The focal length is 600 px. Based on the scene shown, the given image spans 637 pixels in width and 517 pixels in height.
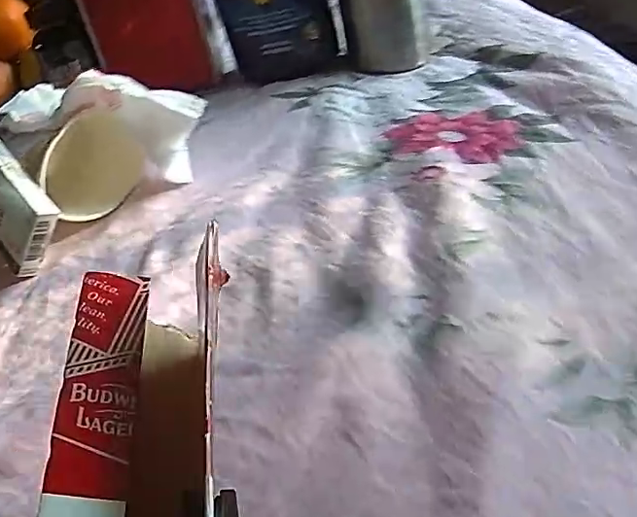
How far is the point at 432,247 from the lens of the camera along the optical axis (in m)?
0.27

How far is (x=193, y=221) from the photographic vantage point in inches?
12.72

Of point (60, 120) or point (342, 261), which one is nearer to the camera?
point (342, 261)

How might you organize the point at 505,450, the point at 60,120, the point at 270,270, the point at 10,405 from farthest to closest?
the point at 60,120 → the point at 270,270 → the point at 10,405 → the point at 505,450

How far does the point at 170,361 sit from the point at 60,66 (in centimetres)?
42.1

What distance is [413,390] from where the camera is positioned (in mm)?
206

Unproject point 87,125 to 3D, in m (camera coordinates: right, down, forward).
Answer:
(-0.133, -0.082, 0.331)

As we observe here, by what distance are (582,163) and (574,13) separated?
1.28 m

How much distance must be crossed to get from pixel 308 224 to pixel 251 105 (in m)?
0.18

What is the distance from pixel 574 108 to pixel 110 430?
348 mm

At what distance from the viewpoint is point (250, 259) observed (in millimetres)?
289

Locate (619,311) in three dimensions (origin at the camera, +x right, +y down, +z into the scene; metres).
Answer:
(0.125, 0.017, 0.225)

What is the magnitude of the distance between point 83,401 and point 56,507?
0.086 ft

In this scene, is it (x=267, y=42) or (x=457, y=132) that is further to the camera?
(x=267, y=42)

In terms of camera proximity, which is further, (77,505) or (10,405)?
(10,405)

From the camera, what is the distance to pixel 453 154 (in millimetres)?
338

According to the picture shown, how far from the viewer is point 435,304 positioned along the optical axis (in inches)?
9.40

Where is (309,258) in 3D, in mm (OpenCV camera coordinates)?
(-4, 0, 281)

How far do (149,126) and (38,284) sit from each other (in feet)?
0.37

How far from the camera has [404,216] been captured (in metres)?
0.29

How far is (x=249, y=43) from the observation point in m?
0.46

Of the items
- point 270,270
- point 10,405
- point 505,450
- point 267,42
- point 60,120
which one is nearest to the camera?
point 505,450

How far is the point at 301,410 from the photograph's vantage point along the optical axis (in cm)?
20.8
